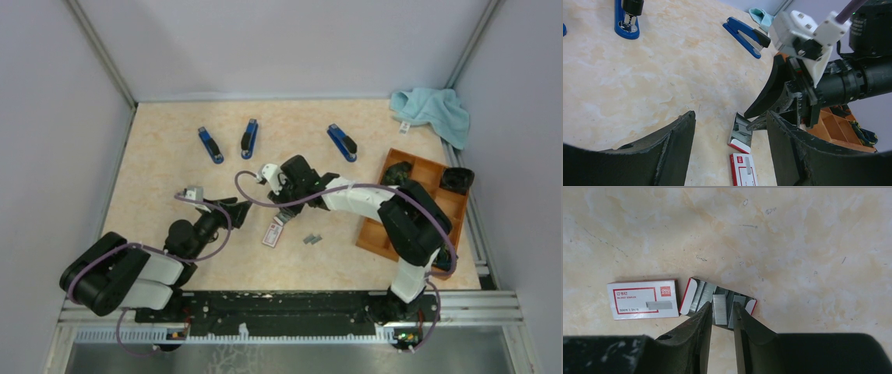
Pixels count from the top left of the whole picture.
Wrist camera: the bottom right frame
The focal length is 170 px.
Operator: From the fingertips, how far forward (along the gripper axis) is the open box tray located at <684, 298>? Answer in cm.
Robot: 1.6 cm.
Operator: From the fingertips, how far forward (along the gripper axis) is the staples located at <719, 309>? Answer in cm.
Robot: 0.9 cm.
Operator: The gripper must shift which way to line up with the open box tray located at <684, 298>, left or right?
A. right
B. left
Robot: B.
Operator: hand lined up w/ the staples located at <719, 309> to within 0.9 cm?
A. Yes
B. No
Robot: B.
